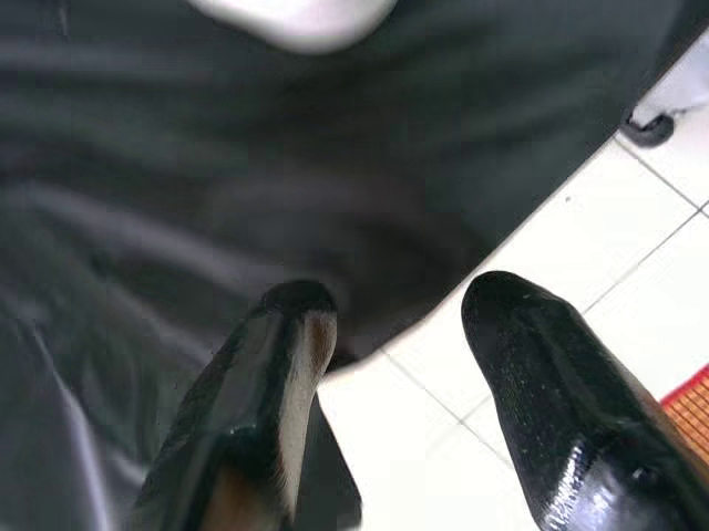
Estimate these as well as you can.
Where along the depth axis is the spot at 260,333, counting from the camera?

2.7 inches

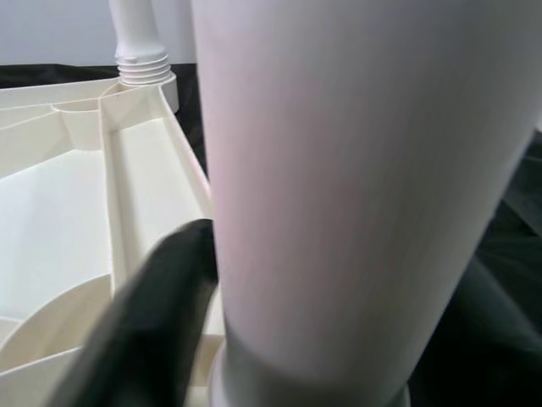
Where along the depth axis is the spot at 146,41, counting from the camera?

16.5 inches

